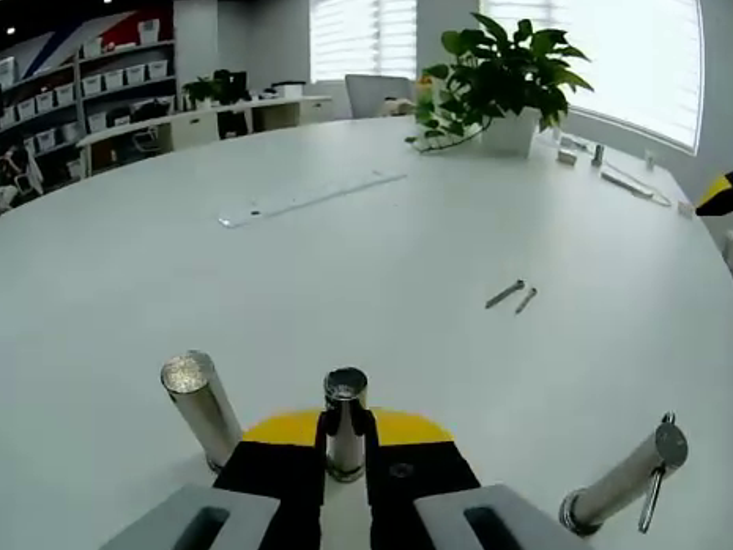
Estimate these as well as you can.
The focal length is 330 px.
[request] How far is it from the short upright metal pin near (346, 393) over to the spot at (503, 325)?
1) 6.1 inches 2) 3.7 inches
[reply] 1)
[request] At what distance from the camera does the short upright metal pin near (346, 393) appear?
1) 1.8 inches 2) 2.7 inches 3) 4.0 inches
[reply] 3)
[request] Taking 200 inches as the threshold, is the spot at (305, 22) beyond it from the camera?
1) Yes 2) No
[reply] 2)
